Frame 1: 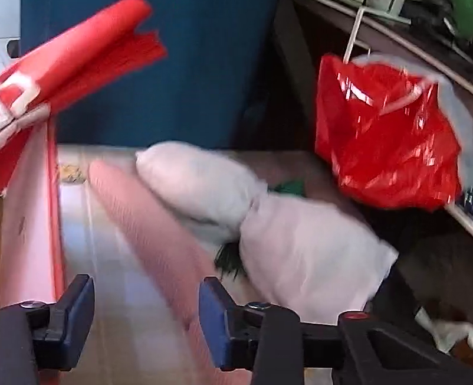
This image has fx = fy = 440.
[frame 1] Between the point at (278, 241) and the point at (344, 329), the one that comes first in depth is the point at (344, 329).
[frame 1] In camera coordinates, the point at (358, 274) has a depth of 36 cm.
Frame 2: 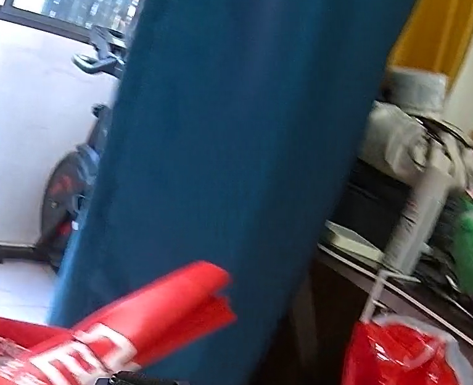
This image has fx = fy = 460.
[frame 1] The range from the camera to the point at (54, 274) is 21 cm.
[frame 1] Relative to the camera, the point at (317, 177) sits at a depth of 63 cm.
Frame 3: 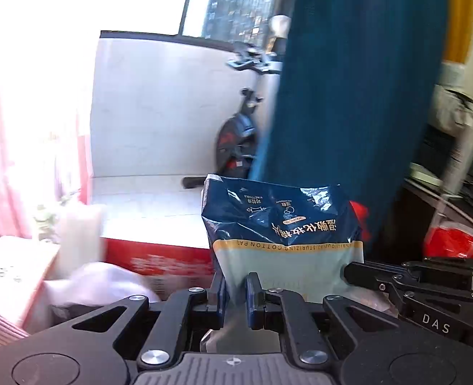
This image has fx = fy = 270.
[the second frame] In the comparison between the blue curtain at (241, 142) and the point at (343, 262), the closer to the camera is the blue curtain at (241, 142).
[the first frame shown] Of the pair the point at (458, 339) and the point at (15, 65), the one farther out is the point at (458, 339).
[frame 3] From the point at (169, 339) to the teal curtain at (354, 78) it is 43 cm.
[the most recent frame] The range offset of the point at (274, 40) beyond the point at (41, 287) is 175 cm.
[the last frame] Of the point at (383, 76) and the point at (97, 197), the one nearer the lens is the point at (383, 76).
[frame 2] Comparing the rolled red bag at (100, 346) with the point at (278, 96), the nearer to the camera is the rolled red bag at (100, 346).
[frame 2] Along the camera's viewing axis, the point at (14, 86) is 185 cm out.
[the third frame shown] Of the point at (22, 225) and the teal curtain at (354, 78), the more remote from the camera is the point at (22, 225).
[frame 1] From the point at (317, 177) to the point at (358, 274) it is 28 cm.
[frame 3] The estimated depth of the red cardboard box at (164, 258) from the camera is 33 cm.
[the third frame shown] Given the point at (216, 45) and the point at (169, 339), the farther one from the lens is the point at (216, 45).
